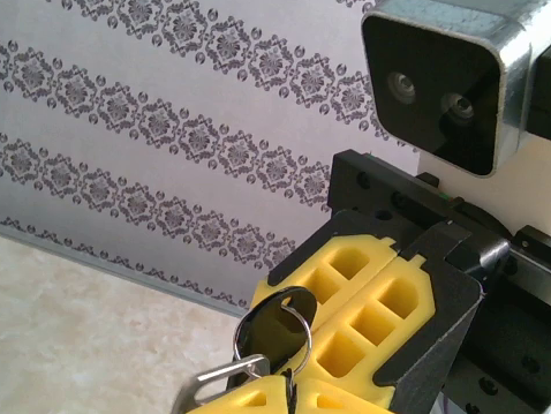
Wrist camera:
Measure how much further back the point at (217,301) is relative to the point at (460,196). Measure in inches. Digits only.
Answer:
23.5
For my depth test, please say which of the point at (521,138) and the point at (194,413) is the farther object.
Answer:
point at (521,138)
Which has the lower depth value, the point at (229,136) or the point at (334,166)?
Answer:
point at (334,166)
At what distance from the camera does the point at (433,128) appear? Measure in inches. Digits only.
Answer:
4.9
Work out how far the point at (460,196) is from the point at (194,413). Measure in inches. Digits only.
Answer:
4.6
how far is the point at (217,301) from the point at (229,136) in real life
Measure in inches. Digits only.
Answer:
10.9
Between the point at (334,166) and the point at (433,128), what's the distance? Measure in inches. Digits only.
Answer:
2.0
